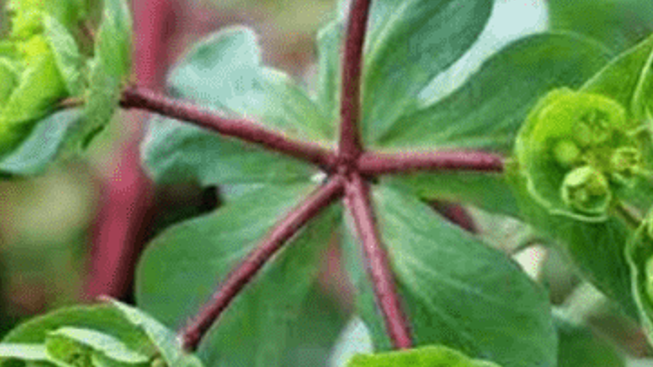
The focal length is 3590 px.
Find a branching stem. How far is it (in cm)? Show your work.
Pixel: (228, 125)
Edges: (123, 93), (335, 161)
Size in the image = sqrt((335 - 123)**2 + (161 - 93)**2) = 223 px
Physical size ~ 1.7 cm
Distance from the camera = focal length * physical size / size in the image = 3590 * 1.7 / 223 = 27.4 cm
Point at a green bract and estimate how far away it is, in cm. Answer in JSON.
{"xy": [33, 53], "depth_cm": 27.3}
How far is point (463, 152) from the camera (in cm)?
28.4
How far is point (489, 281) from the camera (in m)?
0.282
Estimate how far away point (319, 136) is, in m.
0.292
